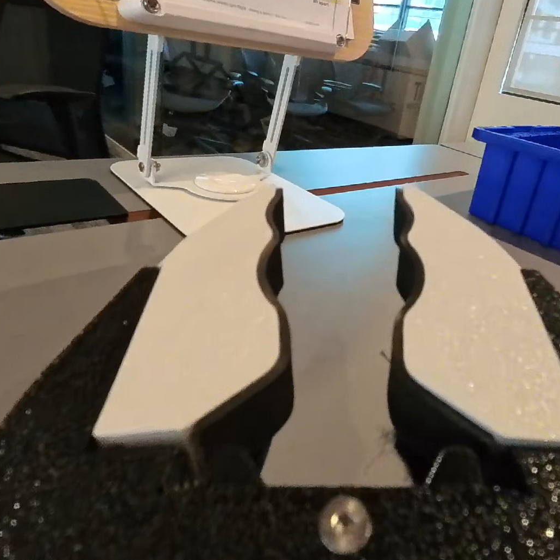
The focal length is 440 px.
1. Tell me: point <430, 404> or point <409, 282>, which is nearer the camera?
point <430, 404>
2. Point <126, 10> is less than 0.4 m from camera, true? True or false?
true
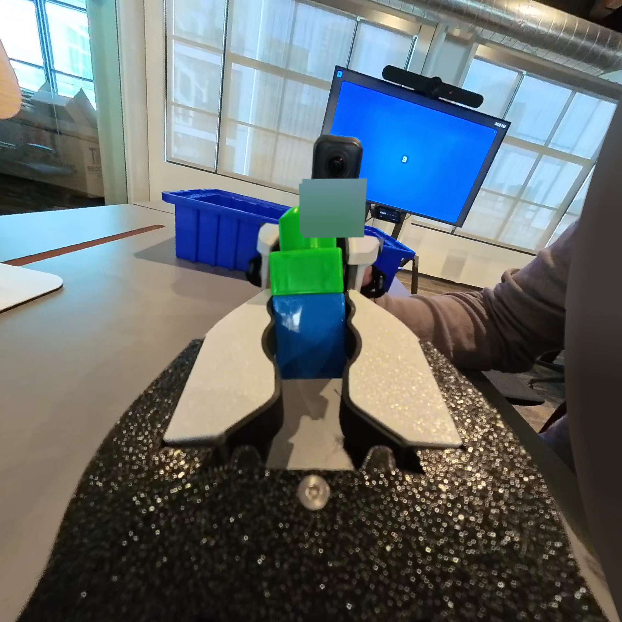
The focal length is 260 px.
3. Tell me: point <478, 75> or point <390, 79>, which is nearer the camera?
point <390, 79>
4. Point <434, 538> is less than 0.07 m from camera, true? True or false?
true
